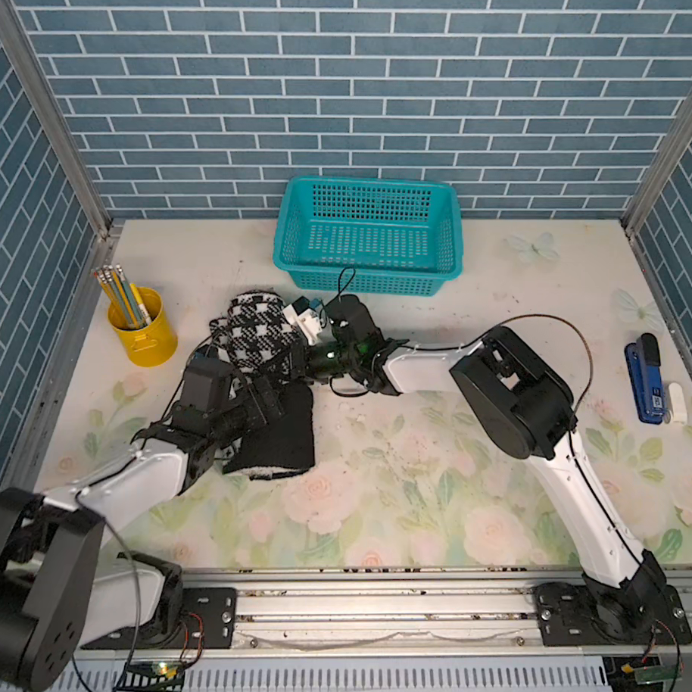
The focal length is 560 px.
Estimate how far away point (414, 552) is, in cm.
81.2
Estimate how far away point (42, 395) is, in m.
1.015
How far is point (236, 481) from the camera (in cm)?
87.3
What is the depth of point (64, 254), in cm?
112.2
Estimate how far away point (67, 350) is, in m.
1.060
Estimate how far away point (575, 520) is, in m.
0.641
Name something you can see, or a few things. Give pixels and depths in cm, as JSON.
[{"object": "aluminium base rail", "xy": [279, 613], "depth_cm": 76.5}, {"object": "small white eraser", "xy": [676, 393], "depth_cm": 93.7}]
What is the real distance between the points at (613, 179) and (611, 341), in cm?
36.7
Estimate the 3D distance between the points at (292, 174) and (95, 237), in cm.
48.3
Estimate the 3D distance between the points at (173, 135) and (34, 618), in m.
0.861
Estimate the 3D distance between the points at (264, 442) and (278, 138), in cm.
58.7
